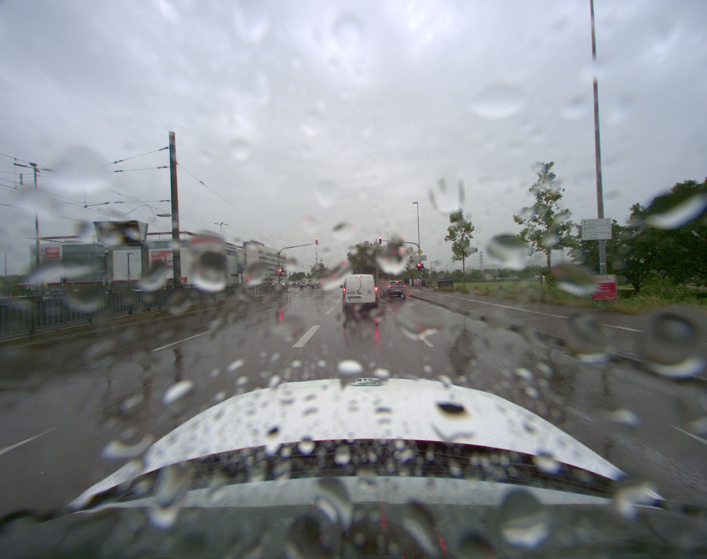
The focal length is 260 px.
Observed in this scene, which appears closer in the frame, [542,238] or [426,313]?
[542,238]

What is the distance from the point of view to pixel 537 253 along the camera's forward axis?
14538 mm

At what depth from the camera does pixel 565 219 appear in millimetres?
13989

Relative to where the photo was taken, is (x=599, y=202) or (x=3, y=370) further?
(x=599, y=202)

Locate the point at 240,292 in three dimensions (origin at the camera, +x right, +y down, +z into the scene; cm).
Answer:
(-833, 100, 1873)

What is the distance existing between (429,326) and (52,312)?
30.2m

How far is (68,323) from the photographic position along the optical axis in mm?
7569

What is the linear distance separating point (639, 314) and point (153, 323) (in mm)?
16357

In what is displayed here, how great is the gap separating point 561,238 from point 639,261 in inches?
1453

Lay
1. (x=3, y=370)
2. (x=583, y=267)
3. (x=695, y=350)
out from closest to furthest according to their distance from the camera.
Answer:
(x=695, y=350) < (x=3, y=370) < (x=583, y=267)

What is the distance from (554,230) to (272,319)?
14958 mm

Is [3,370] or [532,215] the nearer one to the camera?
[3,370]

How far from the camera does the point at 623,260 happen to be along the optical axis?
3409 centimetres

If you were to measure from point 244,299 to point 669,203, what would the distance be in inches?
1763

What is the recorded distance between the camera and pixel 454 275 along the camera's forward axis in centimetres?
3093

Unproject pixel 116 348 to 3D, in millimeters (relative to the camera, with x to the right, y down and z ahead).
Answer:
(-8209, 2351, 8990)

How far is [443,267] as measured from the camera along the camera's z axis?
31295 millimetres

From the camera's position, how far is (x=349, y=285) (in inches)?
488

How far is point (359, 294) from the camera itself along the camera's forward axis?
1239 centimetres

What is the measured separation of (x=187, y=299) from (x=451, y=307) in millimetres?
13028

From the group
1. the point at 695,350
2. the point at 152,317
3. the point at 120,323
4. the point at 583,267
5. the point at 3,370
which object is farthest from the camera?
the point at 583,267

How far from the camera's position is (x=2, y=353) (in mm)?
5697

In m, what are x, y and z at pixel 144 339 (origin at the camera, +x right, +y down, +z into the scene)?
(-8.24, 2.34, 10.18)
